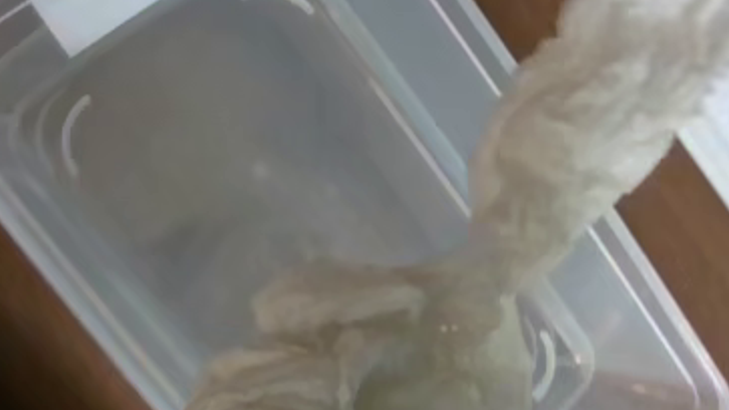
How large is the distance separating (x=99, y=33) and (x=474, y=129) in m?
0.201

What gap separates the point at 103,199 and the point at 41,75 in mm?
64

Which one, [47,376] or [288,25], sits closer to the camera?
[47,376]

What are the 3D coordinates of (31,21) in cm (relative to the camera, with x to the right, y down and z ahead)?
(-12.5, -6.9, 24.7)

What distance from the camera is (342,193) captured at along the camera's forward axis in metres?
0.353

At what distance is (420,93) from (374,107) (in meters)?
0.028

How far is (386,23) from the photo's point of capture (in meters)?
0.363

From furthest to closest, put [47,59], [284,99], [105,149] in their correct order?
[284,99] → [105,149] → [47,59]

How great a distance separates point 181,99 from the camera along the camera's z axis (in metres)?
0.335

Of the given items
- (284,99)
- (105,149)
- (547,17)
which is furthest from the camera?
(547,17)

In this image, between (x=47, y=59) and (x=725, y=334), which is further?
(x=725, y=334)

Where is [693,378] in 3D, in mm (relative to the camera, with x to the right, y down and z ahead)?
(148, 78, 287)

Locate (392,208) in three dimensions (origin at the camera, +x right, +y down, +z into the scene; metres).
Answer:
(0.016, 0.002, 0.360)

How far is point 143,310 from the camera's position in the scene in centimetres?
32.1

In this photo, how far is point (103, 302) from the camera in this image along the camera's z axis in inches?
12.40

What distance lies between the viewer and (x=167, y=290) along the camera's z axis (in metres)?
0.325

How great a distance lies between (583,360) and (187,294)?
0.748 feet

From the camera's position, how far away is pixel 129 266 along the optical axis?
1.057 ft

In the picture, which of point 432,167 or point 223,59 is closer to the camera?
point 223,59

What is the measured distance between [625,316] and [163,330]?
0.227m

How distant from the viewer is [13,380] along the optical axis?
1.005ft

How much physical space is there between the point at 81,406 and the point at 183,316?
0.064 m

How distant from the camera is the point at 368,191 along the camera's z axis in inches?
14.04
